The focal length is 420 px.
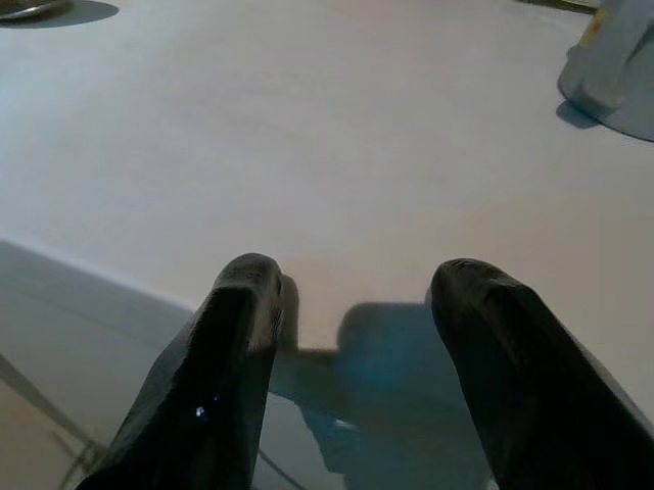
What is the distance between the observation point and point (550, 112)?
201 mm

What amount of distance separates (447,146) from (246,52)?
0.12m

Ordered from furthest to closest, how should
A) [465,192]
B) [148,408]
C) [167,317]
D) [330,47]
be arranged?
1. [330,47]
2. [465,192]
3. [167,317]
4. [148,408]

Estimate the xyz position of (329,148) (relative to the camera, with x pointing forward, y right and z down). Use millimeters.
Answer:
(162, 1, -36)

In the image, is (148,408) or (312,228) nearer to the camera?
(148,408)

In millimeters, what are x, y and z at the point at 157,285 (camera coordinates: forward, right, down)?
(113, -46, 12)

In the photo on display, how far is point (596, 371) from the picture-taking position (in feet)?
0.20

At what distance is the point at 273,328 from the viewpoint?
9.9 cm

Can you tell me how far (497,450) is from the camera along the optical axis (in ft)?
0.24

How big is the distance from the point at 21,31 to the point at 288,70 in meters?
0.13

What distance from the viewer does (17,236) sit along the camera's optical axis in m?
0.12

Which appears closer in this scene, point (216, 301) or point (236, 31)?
point (216, 301)

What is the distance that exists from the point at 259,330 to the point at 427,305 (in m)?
0.06

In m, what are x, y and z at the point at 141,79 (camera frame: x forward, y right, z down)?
(0.186, -0.083, -0.073)

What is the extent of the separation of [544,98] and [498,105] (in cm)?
3.0

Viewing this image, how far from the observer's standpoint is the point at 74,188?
5.37 inches

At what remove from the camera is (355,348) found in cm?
10.4

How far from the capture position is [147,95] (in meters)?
0.18

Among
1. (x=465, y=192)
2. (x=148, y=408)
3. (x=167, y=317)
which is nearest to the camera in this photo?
(x=148, y=408)

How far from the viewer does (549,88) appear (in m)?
0.22

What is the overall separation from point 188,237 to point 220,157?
40 mm

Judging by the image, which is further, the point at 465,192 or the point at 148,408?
the point at 465,192

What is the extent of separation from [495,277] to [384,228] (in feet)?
0.17
